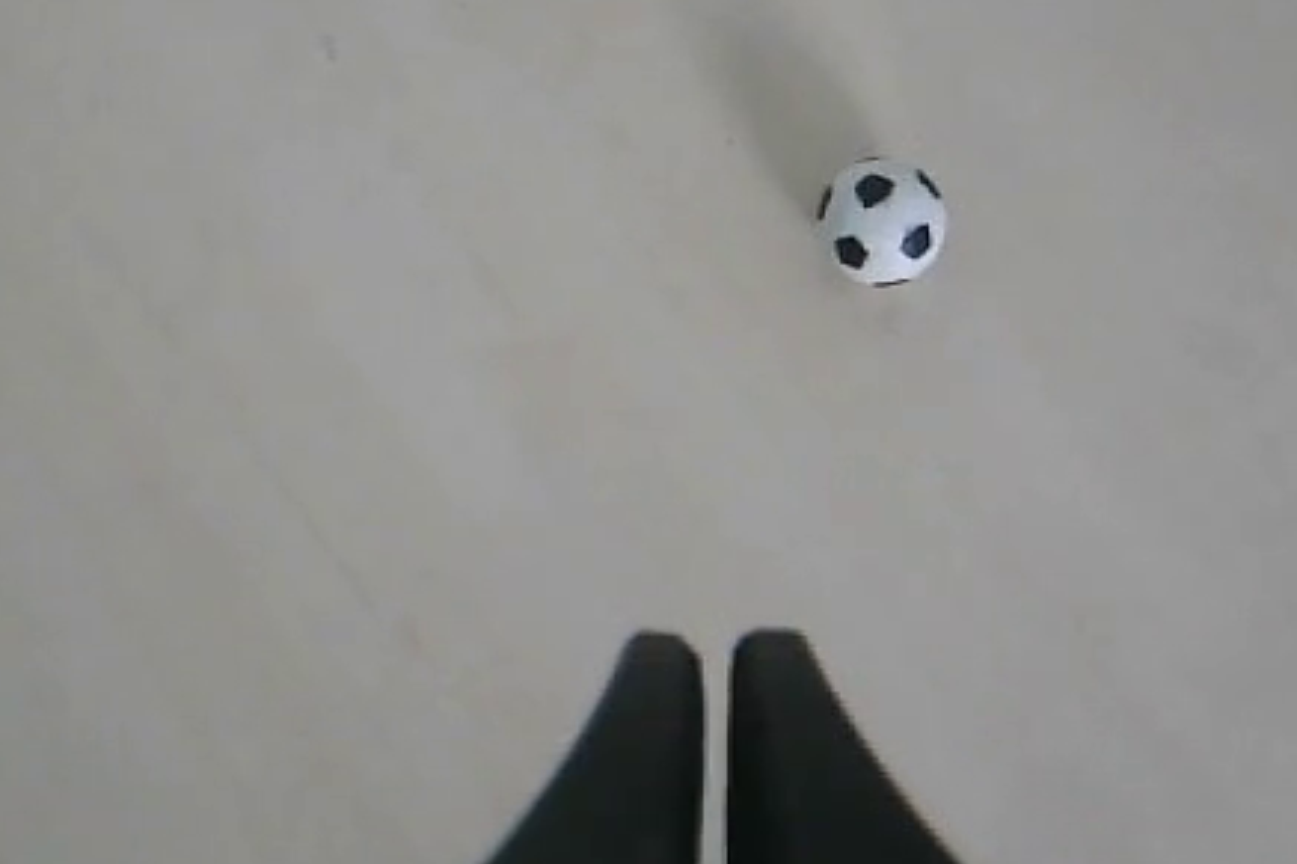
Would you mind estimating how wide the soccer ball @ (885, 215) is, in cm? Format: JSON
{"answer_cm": 3.4}
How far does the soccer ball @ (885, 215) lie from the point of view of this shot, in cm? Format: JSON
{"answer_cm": 39.1}
